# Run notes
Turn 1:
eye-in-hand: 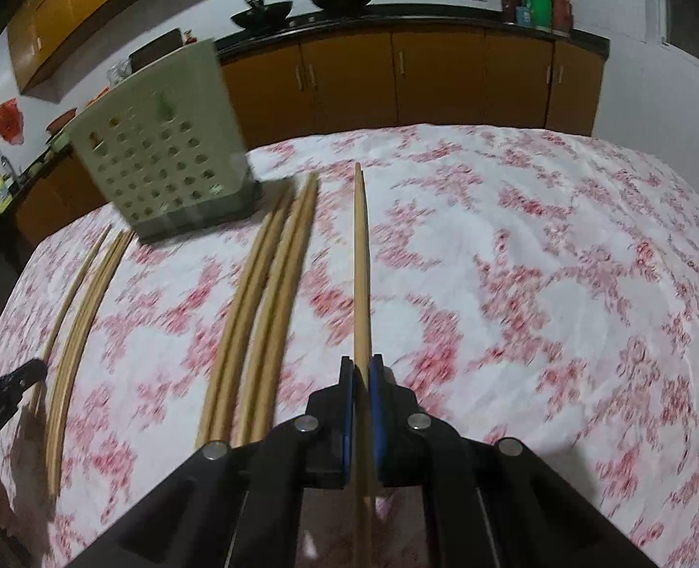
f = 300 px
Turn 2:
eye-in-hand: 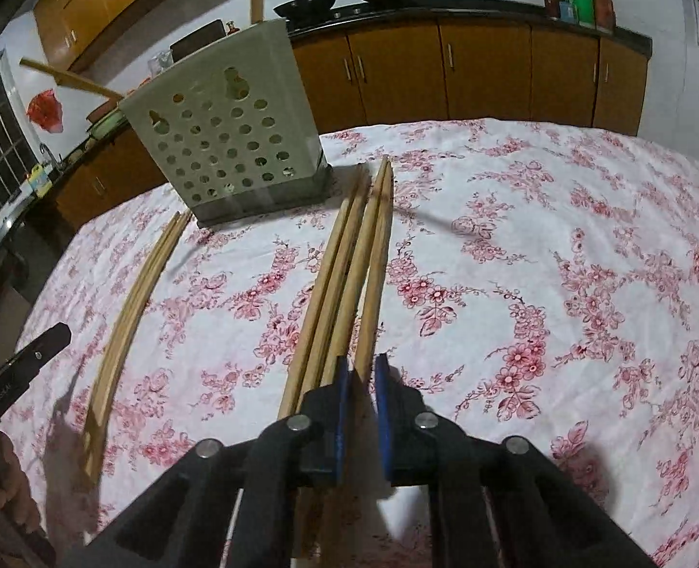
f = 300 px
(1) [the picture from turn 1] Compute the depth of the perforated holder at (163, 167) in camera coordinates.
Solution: approx. 179 mm
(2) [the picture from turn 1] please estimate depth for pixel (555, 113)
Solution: approx. 1086 mm
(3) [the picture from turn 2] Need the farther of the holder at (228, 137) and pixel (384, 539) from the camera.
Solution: the holder at (228, 137)
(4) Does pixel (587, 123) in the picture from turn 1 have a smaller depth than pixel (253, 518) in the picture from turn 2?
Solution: nope
